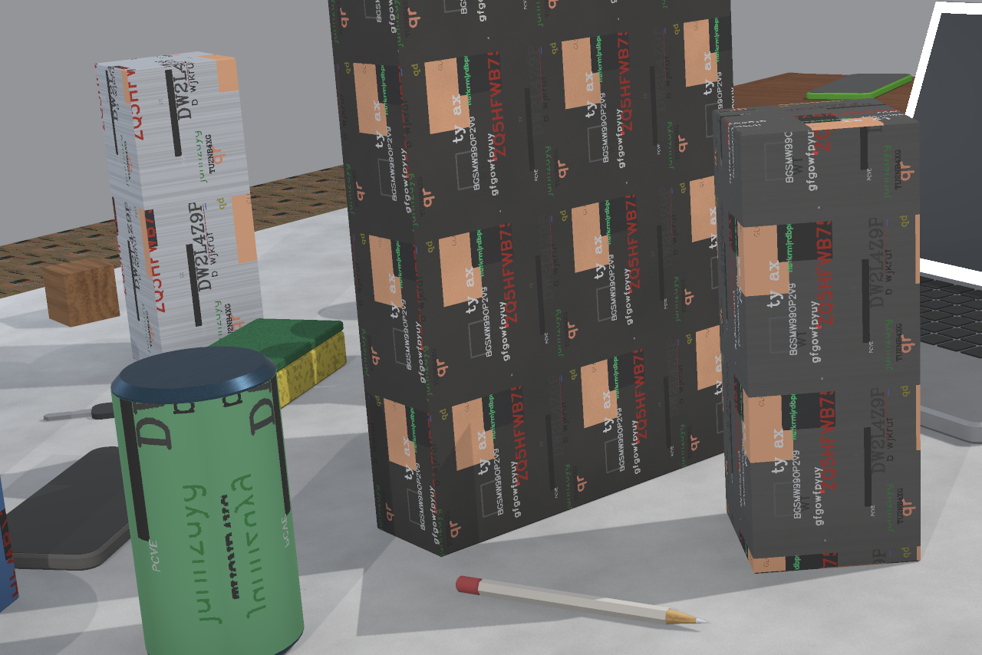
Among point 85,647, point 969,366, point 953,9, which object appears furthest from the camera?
point 953,9

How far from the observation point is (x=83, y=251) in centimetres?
577.2

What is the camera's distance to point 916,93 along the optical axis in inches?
47.99

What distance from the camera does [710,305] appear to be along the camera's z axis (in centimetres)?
86.5

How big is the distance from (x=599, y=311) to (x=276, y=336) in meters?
0.315

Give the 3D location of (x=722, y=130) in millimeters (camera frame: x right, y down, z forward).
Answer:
(101, -86, 733)

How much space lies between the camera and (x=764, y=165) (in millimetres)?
691

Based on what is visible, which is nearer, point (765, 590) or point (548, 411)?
point (765, 590)

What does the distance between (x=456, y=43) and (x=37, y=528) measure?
1.049ft

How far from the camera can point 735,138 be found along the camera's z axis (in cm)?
70.0

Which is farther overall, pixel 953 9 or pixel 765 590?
pixel 953 9

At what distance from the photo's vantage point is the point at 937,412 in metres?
0.895

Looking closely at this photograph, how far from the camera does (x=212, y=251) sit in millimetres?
1094

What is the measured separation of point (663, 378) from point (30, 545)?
322mm

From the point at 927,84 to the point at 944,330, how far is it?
0.824 ft

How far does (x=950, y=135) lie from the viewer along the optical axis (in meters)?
1.184

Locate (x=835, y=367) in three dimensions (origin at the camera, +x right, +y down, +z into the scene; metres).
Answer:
(0.146, 0.017, 0.715)
